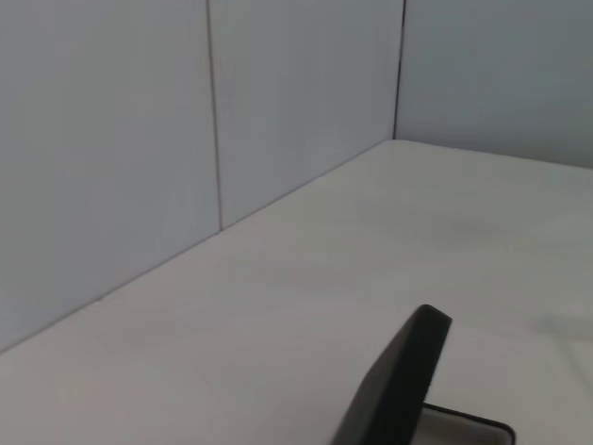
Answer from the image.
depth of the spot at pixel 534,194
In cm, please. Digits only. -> 63.9
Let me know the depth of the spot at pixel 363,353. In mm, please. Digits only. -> 375
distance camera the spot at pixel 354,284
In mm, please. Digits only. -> 458
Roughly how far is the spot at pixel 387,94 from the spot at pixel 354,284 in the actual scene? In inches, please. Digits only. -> 16.6
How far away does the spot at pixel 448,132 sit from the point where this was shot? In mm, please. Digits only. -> 817
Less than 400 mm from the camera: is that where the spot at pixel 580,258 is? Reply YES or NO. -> NO.
